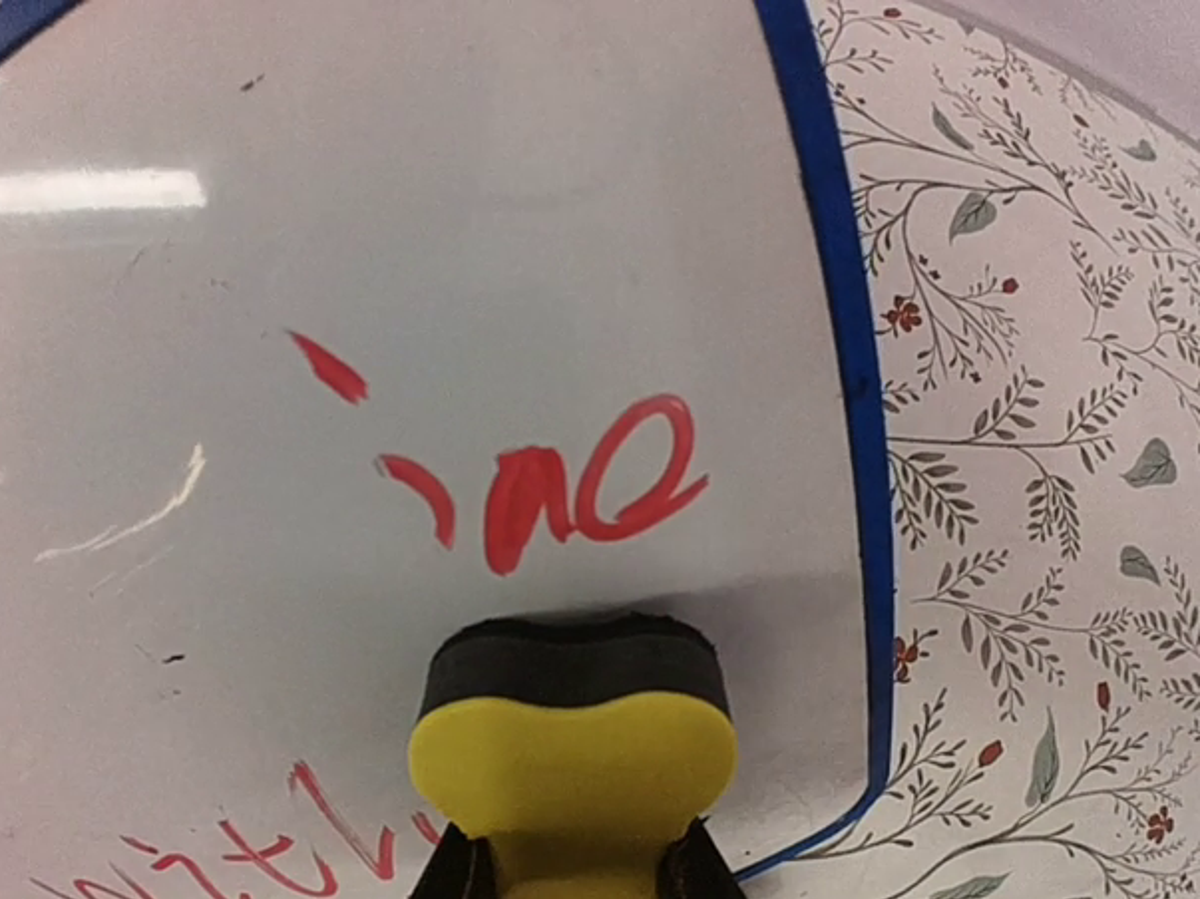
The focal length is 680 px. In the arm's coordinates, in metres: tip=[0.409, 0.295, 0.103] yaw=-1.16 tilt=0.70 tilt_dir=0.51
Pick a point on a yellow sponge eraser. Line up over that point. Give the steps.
Yellow sponge eraser: pixel (574, 764)
Going straight down, the gripper lands at: (575, 821)
Error right in the image ≈ 0.002 m
Error up in the image ≈ 0.013 m
Image right, in the arm's axes = (cos(yaw), sin(yaw)) = (cos(-1.16), sin(-1.16)) = (0.399, -0.917)
Image up, in the arm's axes = (-sin(yaw), cos(yaw)) = (0.917, 0.399)
Move = error right × image right + error up × image up = 0.002 × (0.399, -0.917) + 0.013 × (0.917, 0.399) = (0.013, 0.003) m
New position = tip + move = (0.409, 0.295) + (0.013, 0.003) = (0.422, 0.298) m
Distance to move = √(0.013² + 0.003²) = 0.013 m
Lined up before moving (within 0.02 m)? 0.013 < 0.02, so yes
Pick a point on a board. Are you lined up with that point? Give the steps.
Board: pixel (387, 299)
Going straight down, the gripper lands at: (575, 821)
Error right in the image ≈ -0.013 m
Error up in the image ≈ 0.059 m
Image right, in the arm's axes = (cos(yaw), sin(yaw)) = (cos(-1.16), sin(-1.16)) = (0.399, -0.917)
Image up, in the arm's axes = (-sin(yaw), cos(yaw)) = (0.917, 0.399)
Move = error right × image right + error up × image up = -0.013 × (0.399, -0.917) + 0.059 × (0.917, 0.399) = (0.049, 0.035) m
New position = tip + move = (0.409, 0.295) + (0.049, 0.035) = (0.458, 0.330) m
Distance to move = √(0.049² + 0.035²) = 0.060 m
Lined up (within 0.02 m)? 0.060 ≥ 0.02, so no
